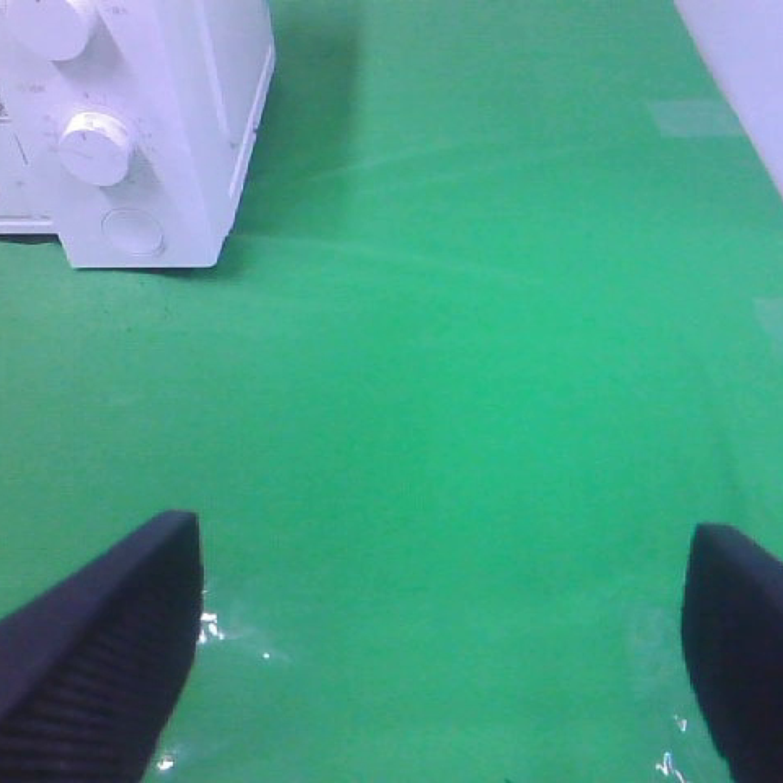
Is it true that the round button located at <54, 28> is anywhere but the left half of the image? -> no
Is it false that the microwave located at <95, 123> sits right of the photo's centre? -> yes
